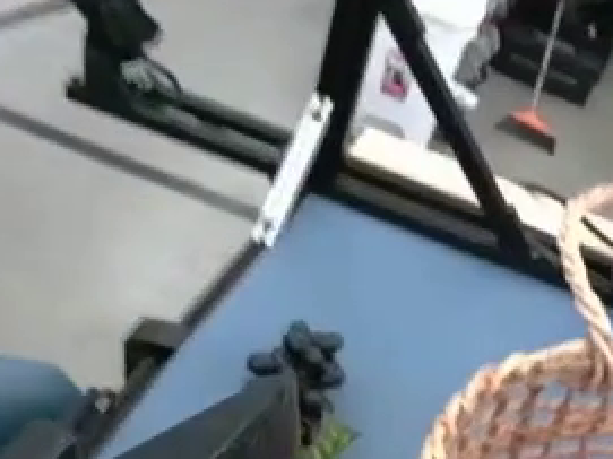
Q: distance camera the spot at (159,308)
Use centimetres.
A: about 177.0 cm
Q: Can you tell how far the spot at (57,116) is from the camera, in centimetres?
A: about 236.4 cm
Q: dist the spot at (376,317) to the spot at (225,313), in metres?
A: about 0.127 m
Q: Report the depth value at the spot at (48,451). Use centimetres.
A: about 42.5 cm
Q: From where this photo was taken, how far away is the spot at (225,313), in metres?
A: about 0.605 m
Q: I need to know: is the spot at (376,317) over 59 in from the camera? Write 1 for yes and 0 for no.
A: 0
